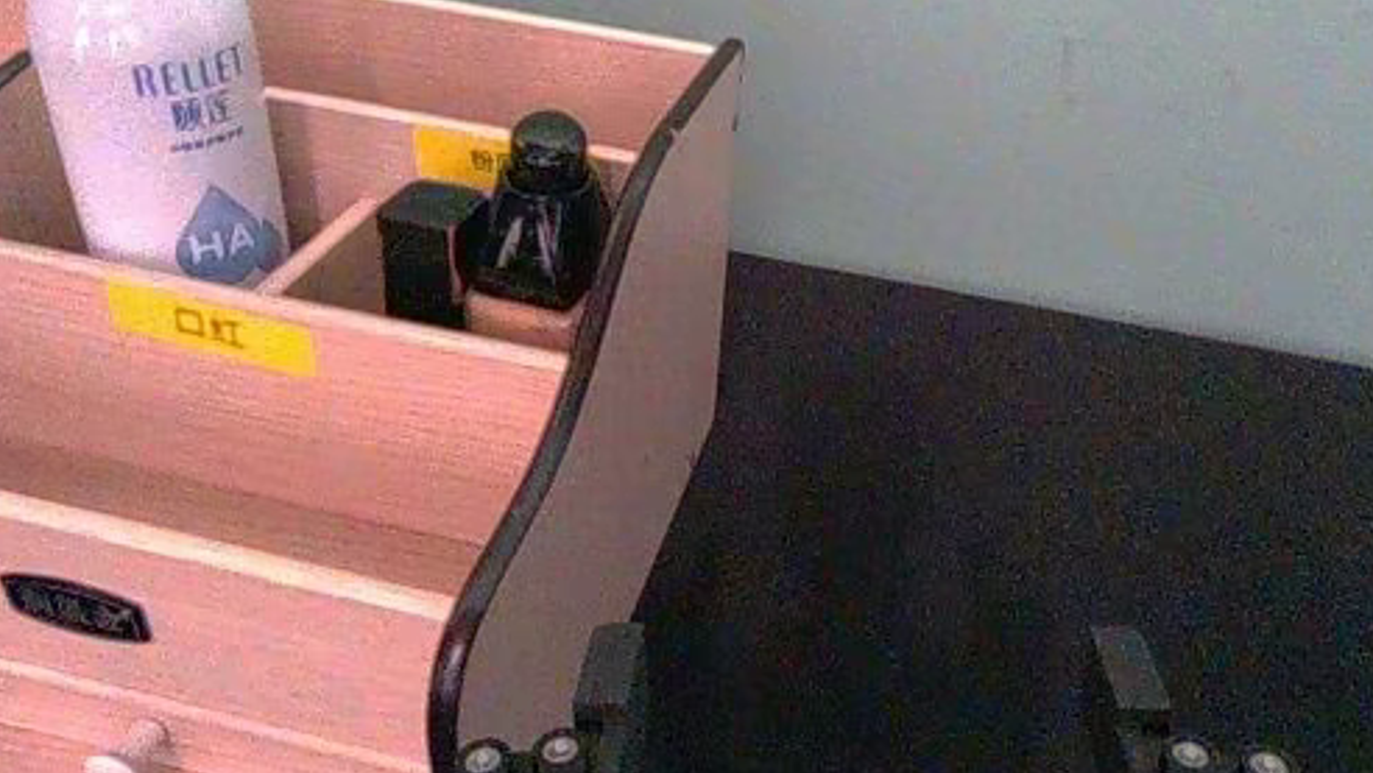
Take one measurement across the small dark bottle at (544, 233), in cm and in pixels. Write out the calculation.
True span ≈ 4.2 cm
Edges: (527, 303), (573, 119)
Span in the image = √((573 - 527)² + (303 - 119)²) = 190 px
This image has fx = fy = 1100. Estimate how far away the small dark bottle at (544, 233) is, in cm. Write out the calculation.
Depth = focal length · true span / span in the image = 1100 · 4.2 / 190 = 24.3 cm
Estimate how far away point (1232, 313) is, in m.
0.468
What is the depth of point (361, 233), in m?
0.284
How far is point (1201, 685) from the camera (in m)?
0.313
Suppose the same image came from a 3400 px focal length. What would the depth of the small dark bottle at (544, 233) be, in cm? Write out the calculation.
Depth = focal length · true span / span in the image = 3400 · 4.2 / 190 = 75.2 cm
